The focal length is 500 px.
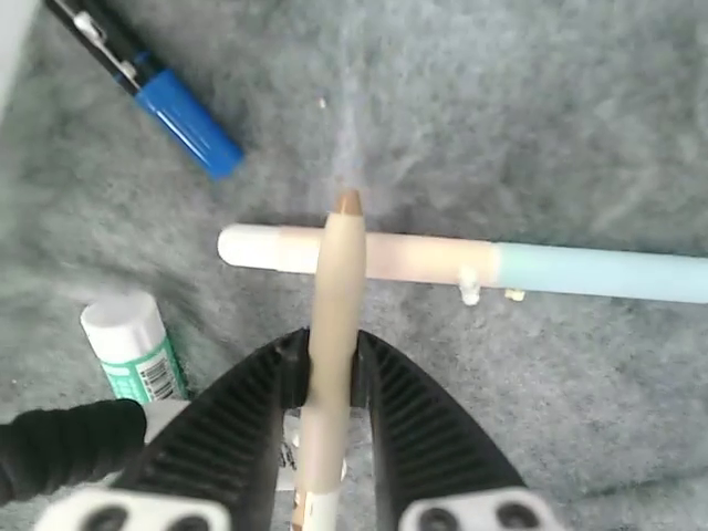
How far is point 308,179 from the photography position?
0.423 feet

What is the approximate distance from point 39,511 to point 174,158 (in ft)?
0.649

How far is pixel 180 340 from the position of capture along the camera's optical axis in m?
0.162

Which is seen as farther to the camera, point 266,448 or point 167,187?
point 167,187

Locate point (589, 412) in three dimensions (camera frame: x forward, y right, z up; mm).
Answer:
(172, 77, -50)

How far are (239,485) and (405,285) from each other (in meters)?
0.077

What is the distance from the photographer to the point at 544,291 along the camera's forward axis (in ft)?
0.443

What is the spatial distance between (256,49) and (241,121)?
0.056ft

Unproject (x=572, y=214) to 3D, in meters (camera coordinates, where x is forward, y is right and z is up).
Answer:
(0.131, 0.055, 0.014)

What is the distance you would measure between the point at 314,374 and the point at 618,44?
0.103 m

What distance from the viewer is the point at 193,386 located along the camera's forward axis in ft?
0.567

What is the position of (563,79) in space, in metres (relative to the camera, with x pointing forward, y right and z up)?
(0.114, 0.045, 0.042)

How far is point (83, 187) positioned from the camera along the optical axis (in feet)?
0.438

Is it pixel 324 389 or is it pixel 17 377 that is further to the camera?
pixel 17 377

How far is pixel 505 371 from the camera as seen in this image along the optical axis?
16.3 cm

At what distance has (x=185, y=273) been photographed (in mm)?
147

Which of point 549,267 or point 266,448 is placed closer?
point 266,448

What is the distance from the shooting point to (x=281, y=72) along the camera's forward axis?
0.377ft

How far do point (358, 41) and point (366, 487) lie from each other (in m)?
0.164

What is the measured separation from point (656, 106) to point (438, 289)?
0.070 m

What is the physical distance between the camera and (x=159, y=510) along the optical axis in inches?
2.81
